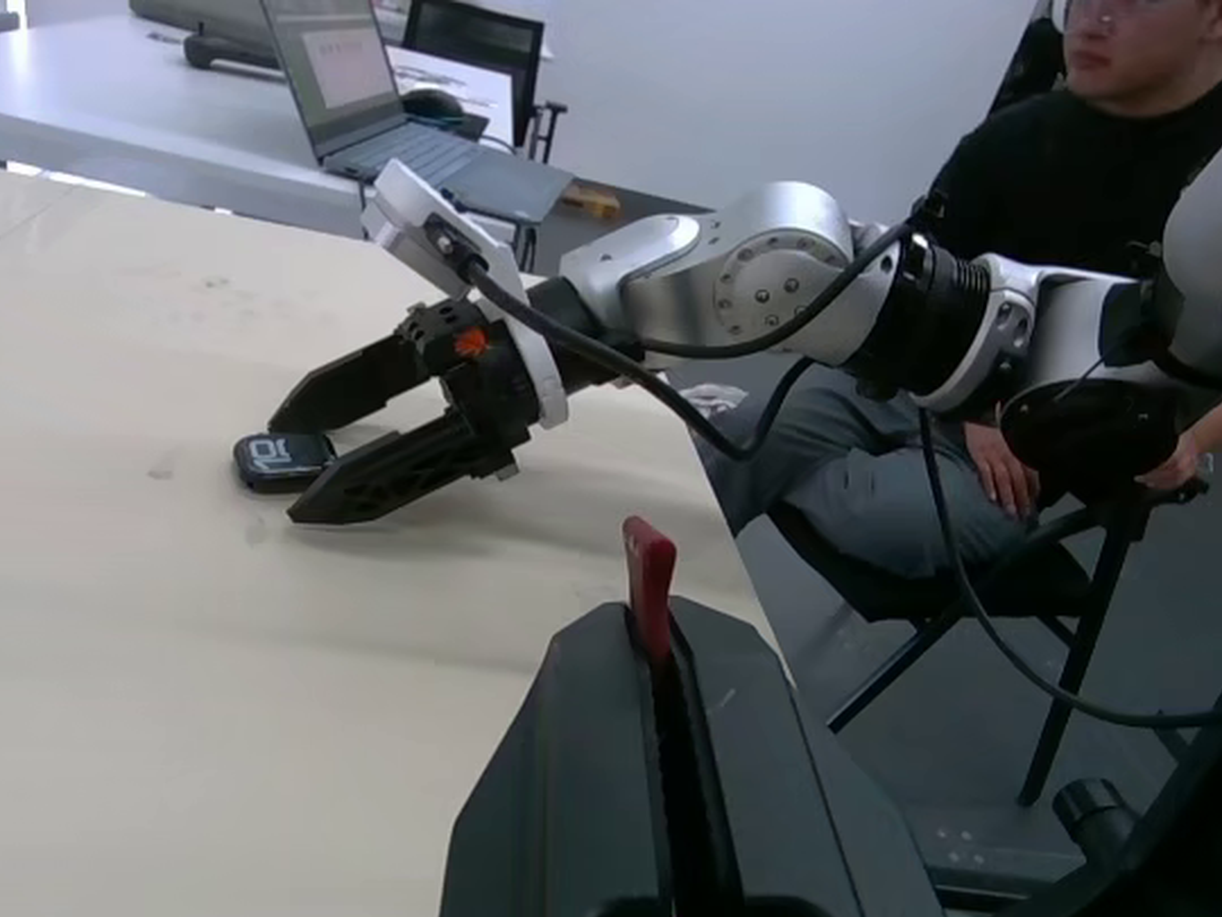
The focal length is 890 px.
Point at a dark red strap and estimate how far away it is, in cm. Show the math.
Pixel: (648, 549)
Opposite edges: (648, 524), (660, 662)
Span in the image = sqrt((660 - 648)^2 + (662 - 524)^2) = 139 px
True span ≈ 1.3 cm
Depth = focal length * true span / span in the image = 890 * 1.3 / 139 = 8.3 cm
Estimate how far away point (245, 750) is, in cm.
24.7
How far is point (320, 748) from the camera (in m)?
0.254
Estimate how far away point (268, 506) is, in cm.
34.6
